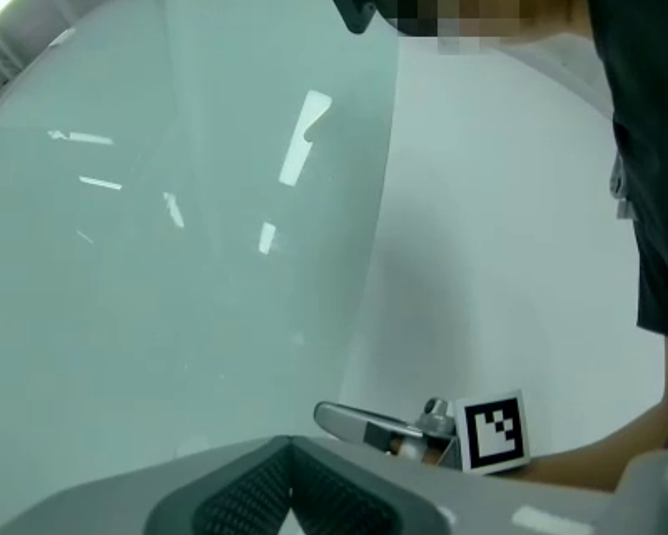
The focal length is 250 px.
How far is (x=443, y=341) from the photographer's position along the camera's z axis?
362 mm

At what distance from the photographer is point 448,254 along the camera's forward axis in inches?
16.25

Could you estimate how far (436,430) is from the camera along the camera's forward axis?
186 mm

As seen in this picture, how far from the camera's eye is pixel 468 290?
377mm

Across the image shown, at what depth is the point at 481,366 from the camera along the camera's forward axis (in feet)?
1.066

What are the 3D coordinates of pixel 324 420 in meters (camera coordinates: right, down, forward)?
(-0.005, 0.143, 0.210)

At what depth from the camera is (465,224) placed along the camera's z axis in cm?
42.2

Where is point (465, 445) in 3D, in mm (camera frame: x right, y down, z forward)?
(108, 132, 159)

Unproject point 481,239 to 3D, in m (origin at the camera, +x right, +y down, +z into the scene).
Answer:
(0.242, -0.051, 0.401)

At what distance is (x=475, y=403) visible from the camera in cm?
17.7

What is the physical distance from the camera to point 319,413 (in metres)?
0.214

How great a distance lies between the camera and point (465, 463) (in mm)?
149
